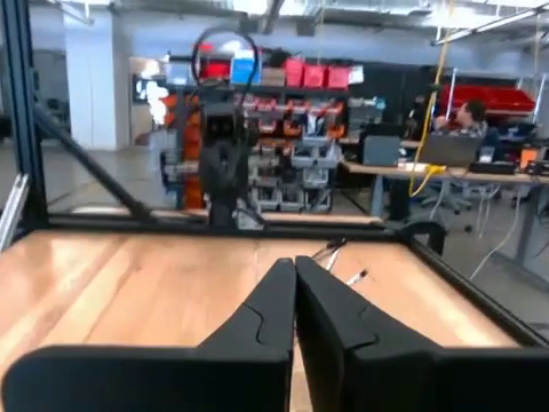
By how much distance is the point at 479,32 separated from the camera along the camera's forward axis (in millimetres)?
4451

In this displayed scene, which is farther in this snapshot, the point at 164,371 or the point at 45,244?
the point at 45,244

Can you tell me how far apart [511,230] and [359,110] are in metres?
1.756

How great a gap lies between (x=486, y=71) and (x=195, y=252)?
507.4 cm

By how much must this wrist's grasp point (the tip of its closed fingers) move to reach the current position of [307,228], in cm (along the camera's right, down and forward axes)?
(6.0, 2.6, 64.3)

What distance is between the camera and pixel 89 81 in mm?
4424

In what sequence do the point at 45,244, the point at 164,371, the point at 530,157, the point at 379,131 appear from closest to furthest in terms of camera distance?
the point at 164,371
the point at 45,244
the point at 379,131
the point at 530,157

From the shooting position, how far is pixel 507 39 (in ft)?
14.765

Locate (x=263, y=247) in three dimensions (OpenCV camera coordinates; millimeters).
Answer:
(-21, 76, 672)

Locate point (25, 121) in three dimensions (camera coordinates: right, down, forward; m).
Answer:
(-0.432, -0.146, 0.616)

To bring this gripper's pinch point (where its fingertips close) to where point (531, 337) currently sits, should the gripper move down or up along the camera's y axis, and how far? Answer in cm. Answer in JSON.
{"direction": "down", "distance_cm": 12.8}

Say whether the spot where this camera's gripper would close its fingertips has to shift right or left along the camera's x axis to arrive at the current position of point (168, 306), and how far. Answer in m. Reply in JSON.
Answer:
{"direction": "left", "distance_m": 0.138}

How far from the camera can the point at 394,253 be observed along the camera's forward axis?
2.253 ft

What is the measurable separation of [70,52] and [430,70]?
4.230 meters

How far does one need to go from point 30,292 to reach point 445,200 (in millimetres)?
4115

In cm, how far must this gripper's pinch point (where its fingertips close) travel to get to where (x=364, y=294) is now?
44.9

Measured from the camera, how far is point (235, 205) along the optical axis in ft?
2.338

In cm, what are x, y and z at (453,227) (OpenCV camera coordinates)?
(164.7, 19.6, 350.4)

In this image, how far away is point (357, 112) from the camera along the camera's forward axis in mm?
3771

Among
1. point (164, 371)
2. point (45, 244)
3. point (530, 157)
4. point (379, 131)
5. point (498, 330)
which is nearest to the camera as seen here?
point (164, 371)

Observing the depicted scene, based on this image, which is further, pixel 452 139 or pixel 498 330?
pixel 452 139

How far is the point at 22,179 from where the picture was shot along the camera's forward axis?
632mm

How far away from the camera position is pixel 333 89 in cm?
212.6

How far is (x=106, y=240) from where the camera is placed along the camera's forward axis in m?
0.647

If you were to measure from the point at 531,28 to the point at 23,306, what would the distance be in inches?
222.80

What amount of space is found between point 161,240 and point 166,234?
0.032m

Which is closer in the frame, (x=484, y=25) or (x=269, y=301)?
(x=269, y=301)
